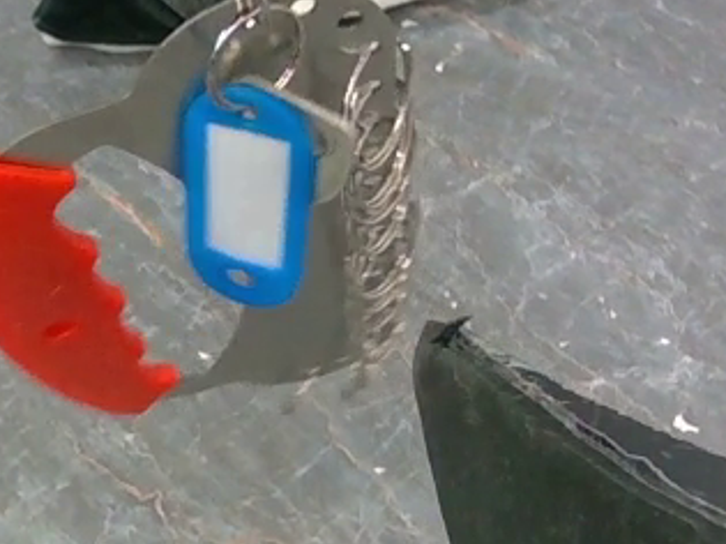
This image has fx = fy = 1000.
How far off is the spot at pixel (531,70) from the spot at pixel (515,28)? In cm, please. 4.1
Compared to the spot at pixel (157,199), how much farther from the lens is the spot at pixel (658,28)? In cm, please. 10.2
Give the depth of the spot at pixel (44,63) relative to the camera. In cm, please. 64.9
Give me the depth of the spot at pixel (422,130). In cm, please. 61.7
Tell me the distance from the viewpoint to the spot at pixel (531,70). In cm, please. 65.2
